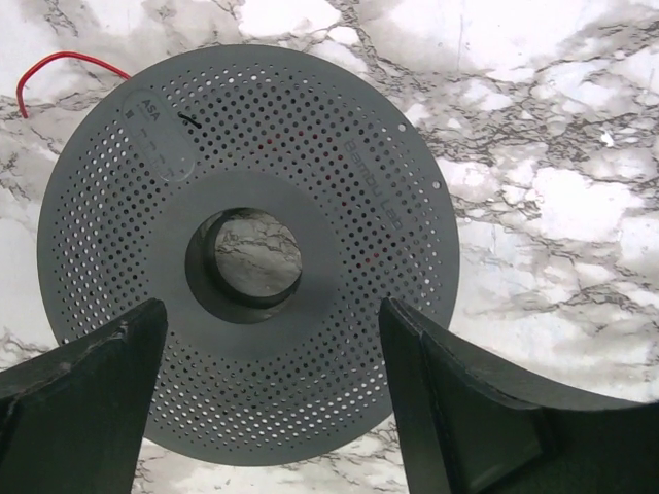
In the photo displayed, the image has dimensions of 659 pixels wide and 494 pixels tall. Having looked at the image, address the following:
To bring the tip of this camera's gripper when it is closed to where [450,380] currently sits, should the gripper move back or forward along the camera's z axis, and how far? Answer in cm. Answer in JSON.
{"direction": "back", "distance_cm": 6.2}

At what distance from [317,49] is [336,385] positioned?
0.186 metres

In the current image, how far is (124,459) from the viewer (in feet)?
0.345

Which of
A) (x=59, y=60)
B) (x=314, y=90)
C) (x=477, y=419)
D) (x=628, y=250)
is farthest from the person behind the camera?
(x=628, y=250)

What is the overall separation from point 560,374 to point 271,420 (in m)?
0.184

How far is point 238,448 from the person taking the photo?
0.704 ft

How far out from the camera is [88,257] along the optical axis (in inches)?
7.95

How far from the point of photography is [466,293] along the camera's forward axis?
0.277 meters

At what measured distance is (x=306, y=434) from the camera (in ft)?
0.703

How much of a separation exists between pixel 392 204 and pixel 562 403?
0.478 ft

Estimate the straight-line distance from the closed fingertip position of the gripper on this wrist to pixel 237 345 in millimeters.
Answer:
71

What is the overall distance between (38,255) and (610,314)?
0.320 meters

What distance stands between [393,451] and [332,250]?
15.7 centimetres

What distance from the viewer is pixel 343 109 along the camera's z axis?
0.651ft

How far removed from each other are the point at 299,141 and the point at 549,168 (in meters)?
0.159

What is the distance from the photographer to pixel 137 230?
203 millimetres

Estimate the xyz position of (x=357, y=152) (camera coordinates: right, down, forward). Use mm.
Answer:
(12, -42, 201)

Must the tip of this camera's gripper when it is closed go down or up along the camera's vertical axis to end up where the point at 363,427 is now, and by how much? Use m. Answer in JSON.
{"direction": "down", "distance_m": 0.066}

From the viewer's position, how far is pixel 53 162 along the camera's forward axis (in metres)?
0.261

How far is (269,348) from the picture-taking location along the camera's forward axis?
0.687 feet

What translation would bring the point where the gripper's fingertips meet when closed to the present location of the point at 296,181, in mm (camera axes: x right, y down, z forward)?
(3, -50, 53)

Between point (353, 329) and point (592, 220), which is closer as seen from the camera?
point (353, 329)

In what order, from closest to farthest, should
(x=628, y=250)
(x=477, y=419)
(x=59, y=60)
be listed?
1. (x=477, y=419)
2. (x=59, y=60)
3. (x=628, y=250)

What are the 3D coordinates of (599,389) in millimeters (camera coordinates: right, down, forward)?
(166, 88, 285)

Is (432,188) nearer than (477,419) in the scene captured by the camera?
No

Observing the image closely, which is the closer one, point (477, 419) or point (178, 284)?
point (477, 419)

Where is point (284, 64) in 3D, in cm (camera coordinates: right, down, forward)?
(-2.0, -8.1, 19.6)
